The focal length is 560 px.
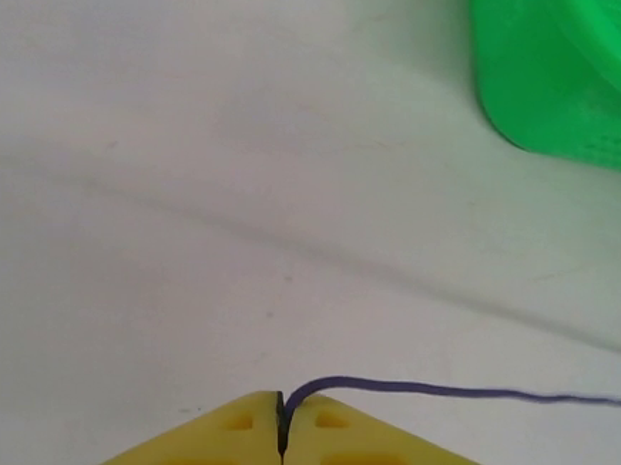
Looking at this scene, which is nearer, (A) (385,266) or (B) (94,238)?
(B) (94,238)

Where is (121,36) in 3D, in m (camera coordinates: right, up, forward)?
(-0.083, 0.087, 0.238)

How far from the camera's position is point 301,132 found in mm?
251

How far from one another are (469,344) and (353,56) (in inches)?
5.75

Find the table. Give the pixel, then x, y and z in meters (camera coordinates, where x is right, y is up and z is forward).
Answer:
(104, 158), at (-0.082, 0.030, 0.218)

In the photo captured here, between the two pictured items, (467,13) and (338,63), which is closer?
(338,63)

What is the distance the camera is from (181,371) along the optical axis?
0.20 m

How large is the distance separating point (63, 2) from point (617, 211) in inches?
11.31

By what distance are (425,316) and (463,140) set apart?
3.70 inches

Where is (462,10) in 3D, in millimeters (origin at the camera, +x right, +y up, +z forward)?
(84, 123, 310)

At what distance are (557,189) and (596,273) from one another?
45mm

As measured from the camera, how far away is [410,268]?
0.809 ft

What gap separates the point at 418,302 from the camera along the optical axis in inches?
9.53

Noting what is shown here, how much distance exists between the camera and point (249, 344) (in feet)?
0.70

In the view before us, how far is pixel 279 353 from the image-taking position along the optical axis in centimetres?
21.6

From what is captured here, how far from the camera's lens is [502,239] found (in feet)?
0.88

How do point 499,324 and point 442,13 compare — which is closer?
point 499,324

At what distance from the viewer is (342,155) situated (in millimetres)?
254
